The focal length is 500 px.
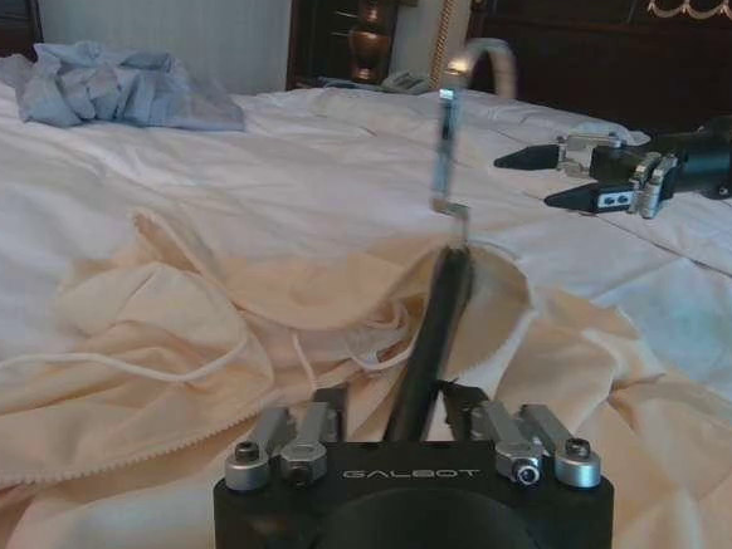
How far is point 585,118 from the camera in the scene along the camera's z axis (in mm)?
1721

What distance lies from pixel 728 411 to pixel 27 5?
3030 mm

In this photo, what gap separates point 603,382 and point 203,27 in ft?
11.858

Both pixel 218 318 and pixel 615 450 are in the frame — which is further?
pixel 218 318

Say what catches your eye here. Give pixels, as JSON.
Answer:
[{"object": "thin dark hanger", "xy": [433, 323]}]

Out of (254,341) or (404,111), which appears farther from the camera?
(404,111)

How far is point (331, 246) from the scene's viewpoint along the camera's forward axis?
0.557m

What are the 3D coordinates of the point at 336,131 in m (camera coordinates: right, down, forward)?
(-0.068, -0.332, 1.156)

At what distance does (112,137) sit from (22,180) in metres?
0.265

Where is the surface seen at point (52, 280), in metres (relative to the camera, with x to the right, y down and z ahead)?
(-0.248, 0.005, 0.391)

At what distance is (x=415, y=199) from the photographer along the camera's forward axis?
75.3 centimetres

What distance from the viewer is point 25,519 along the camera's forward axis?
201 mm

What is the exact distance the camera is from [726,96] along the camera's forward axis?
151.5 cm

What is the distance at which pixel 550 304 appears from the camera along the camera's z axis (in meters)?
0.434

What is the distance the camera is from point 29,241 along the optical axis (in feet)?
1.432

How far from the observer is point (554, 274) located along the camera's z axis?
568 mm

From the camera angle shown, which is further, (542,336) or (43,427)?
(542,336)

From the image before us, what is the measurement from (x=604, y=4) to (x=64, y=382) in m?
2.073
